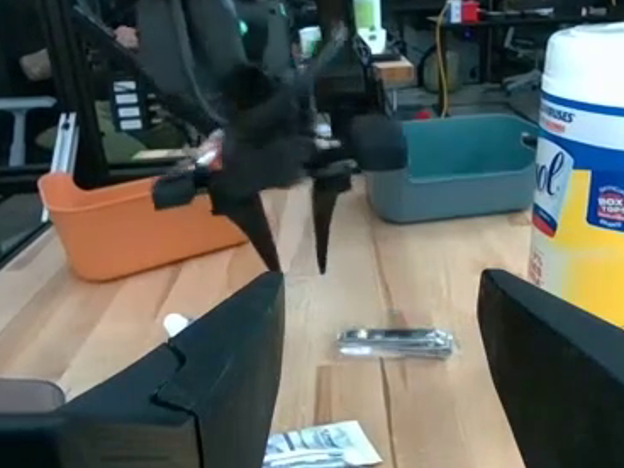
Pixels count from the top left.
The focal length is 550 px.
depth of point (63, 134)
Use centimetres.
72.8 centimetres.
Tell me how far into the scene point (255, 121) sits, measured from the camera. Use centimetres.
Estimated at 33.6 centimetres.
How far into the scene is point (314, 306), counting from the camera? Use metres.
Somewhere near 0.456 metres.
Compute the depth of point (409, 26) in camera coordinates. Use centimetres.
Looks like 353.6 centimetres.
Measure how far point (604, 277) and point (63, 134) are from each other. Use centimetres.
They're about 67.5 centimetres apart.
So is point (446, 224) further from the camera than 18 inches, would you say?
Yes
